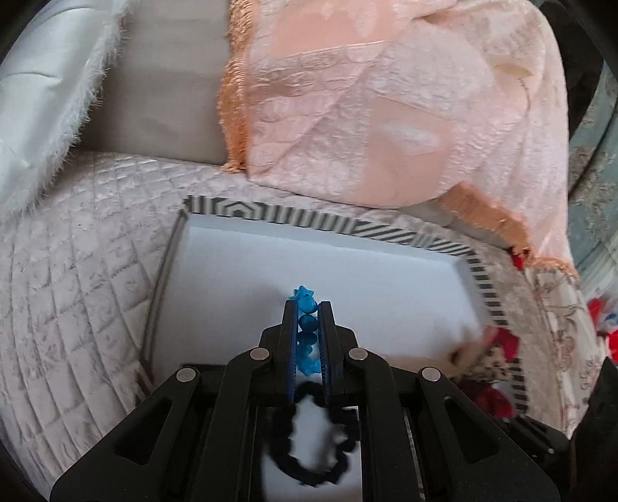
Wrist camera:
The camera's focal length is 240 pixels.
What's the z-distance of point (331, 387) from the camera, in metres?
0.066
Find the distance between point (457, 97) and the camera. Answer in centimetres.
20.0
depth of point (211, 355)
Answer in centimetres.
13.4
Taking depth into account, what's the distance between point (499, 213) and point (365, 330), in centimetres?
32.4
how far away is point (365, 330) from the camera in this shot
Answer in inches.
7.1
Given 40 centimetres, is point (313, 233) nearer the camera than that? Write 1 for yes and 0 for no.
1
